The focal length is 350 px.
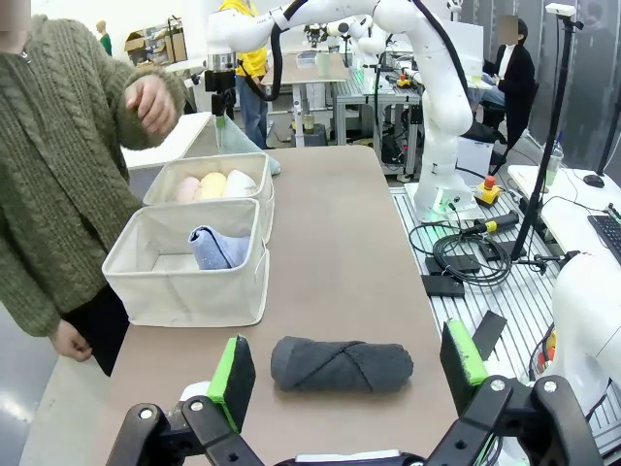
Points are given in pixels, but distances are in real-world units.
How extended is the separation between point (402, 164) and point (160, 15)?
3520 millimetres

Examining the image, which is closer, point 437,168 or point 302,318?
point 302,318

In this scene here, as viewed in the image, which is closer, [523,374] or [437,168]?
[523,374]

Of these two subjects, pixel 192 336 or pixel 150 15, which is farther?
pixel 150 15

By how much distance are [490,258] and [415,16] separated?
695 mm

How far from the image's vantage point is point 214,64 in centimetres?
88.0

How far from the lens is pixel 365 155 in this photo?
1.153 metres

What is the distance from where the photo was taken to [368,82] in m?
2.707

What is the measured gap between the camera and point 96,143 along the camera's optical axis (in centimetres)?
63.6

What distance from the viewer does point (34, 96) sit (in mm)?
476

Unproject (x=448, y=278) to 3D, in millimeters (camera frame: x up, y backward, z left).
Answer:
(-110, -871, -369)

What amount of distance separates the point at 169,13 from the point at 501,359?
476.1 centimetres

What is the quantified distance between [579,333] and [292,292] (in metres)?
0.517

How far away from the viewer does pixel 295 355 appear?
1.621 feet

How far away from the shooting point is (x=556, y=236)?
88.0 centimetres

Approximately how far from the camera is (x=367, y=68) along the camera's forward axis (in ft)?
9.952

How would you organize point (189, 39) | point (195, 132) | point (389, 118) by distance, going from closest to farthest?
1. point (195, 132)
2. point (389, 118)
3. point (189, 39)

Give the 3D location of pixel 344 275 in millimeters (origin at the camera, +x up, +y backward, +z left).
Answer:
(-80, -722, -76)

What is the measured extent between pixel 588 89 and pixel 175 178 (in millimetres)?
3412

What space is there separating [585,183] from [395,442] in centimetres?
130.2

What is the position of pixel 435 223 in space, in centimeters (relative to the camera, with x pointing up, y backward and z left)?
(4.0, -107.8, -40.6)

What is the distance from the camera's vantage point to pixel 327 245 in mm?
802

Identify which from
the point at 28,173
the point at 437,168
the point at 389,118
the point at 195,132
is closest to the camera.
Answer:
the point at 28,173
